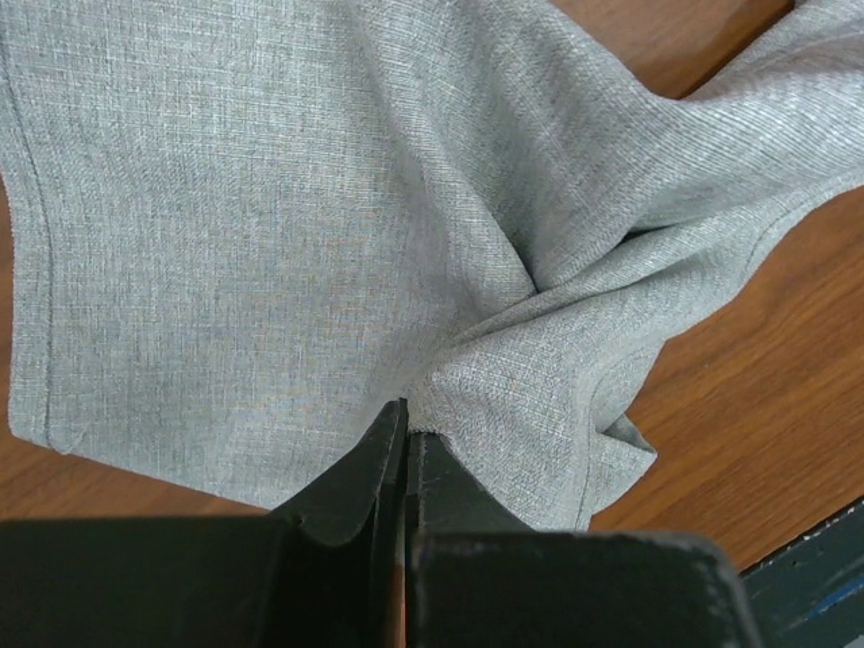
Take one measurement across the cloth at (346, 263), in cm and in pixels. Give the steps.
Physical span: about 27.9 cm
Endpoints: (15, 263), (758, 263)
Span in pixels = 758 - 15 = 743 px
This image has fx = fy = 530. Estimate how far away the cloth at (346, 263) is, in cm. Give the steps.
Distance = focal length * physical span / span in pixels = 530 * 27.9 / 743 = 19.9 cm
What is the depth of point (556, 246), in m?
0.18
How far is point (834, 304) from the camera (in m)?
0.25
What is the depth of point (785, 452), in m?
0.28
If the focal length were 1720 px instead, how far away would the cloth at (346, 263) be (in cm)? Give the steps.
Distance = focal length * physical span / span in pixels = 1720 * 27.9 / 743 = 64.6 cm
